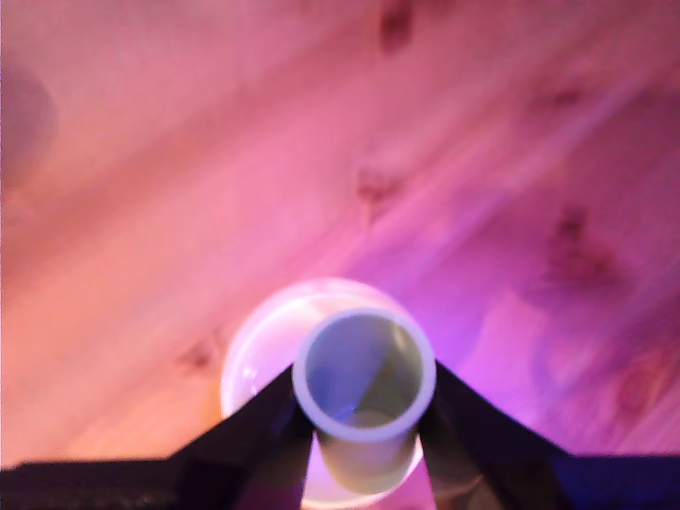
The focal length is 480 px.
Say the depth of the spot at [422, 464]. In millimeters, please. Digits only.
251

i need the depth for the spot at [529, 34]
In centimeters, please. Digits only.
36.4

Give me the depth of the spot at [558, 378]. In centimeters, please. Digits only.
26.9

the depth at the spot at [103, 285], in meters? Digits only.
0.279

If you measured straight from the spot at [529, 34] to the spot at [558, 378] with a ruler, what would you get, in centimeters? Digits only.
25.6

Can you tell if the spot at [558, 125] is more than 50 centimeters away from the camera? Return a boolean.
False

